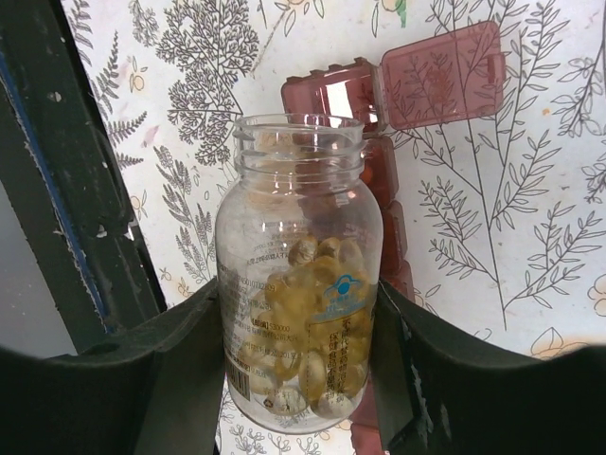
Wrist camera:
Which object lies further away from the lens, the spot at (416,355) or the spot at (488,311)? the spot at (488,311)
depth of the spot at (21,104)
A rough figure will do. 25 centimeters
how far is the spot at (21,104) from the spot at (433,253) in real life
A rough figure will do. 28 centimeters
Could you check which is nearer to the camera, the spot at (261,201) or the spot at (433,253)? the spot at (261,201)
